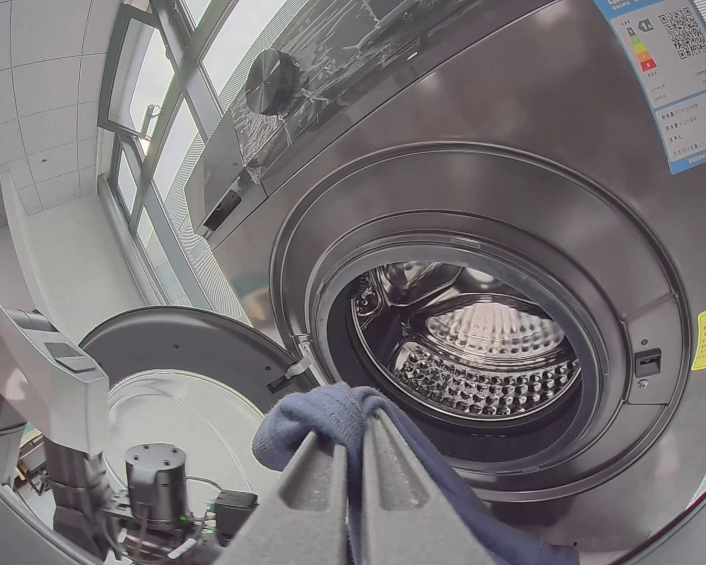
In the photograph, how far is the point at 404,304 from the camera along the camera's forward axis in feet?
2.03

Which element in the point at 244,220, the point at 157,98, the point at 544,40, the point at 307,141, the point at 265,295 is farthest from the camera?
the point at 157,98

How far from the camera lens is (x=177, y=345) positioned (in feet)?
1.04

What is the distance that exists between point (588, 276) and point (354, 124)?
0.20 m

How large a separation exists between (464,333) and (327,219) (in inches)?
17.04

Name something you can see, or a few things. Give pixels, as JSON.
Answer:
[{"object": "white panelled ceiling", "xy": [2, 18]}]

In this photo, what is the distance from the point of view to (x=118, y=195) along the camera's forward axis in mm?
2950

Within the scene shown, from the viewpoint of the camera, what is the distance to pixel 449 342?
1.892 feet

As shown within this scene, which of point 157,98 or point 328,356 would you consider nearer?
point 328,356

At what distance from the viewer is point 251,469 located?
0.29 metres

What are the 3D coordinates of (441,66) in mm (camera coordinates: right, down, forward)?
(55, -130, 131)

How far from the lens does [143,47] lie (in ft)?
4.47

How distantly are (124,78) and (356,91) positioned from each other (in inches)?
117.12

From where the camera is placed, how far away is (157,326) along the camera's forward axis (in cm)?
30.9

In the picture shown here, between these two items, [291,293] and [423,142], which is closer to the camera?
[423,142]

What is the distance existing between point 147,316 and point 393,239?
1.087ft

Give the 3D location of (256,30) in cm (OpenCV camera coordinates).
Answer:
(-47.4, -122.7, 96.1)

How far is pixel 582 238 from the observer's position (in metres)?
0.14
